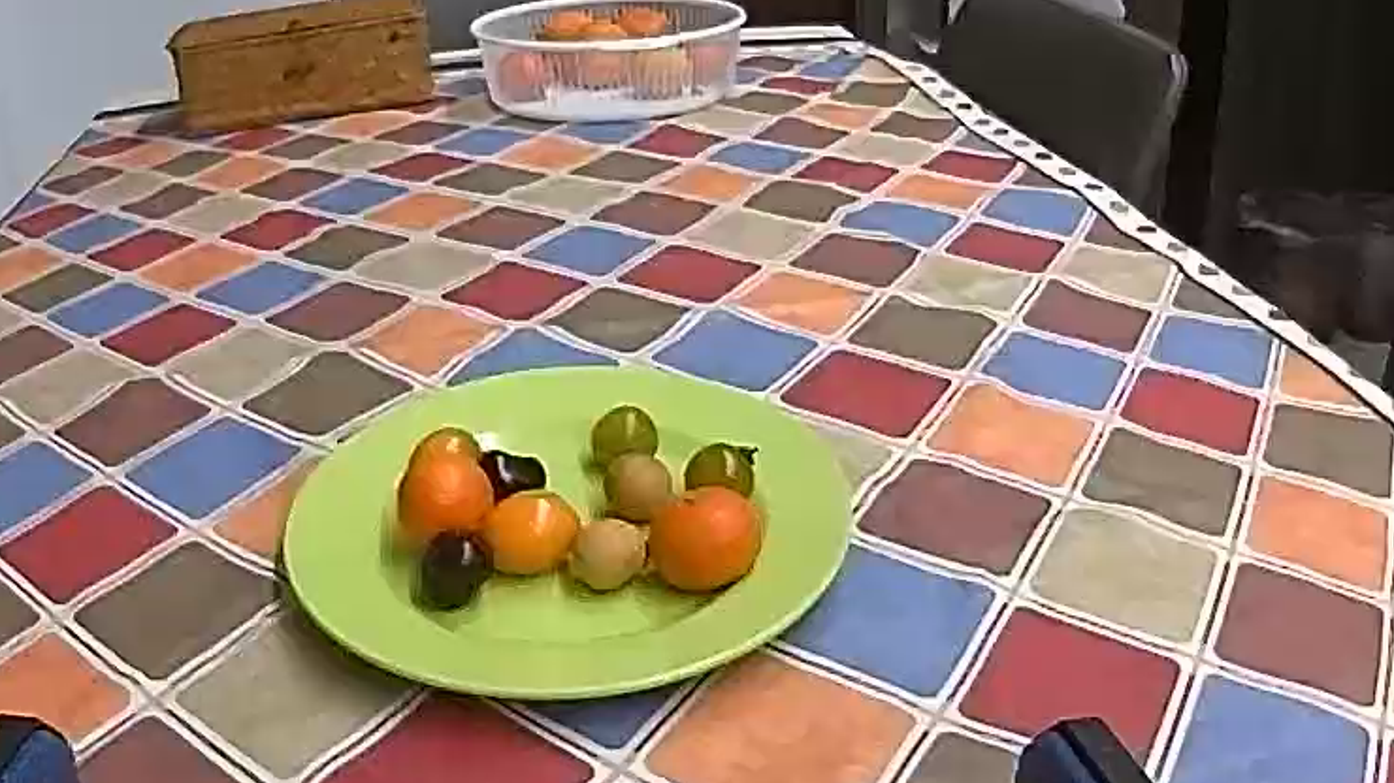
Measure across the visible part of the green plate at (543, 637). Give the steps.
Physical span ~ 21.6 cm
Edge pixels: (285, 566), (850, 501)
Apparent span = sqrt((850 - 285)**2 + (566 - 501)**2) = 569 px
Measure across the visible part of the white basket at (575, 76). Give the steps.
Physical span ~ 23.2 cm
Edge pixels: (482, 67), (740, 44)
Apparent span = sqrt((740 - 482)**2 + (67 - 44)**2) = 259 px
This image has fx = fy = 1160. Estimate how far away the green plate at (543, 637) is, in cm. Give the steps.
Distance from the camera = focal length * physical span / apparent span = 1160 * 21.6 / 569 = 44.0 cm
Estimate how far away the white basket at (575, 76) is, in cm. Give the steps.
Distance from the camera = focal length * physical span / apparent span = 1160 * 23.2 / 259 = 103.9 cm
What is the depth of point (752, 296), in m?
0.651
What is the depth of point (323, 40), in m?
1.064
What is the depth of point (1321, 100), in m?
1.949
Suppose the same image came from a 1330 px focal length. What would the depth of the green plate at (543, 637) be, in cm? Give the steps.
Distance from the camera = focal length * physical span / apparent span = 1330 * 21.6 / 569 = 50.5 cm
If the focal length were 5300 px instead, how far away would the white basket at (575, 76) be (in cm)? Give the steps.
Distance from the camera = focal length * physical span / apparent span = 5300 * 23.2 / 259 = 474.7 cm
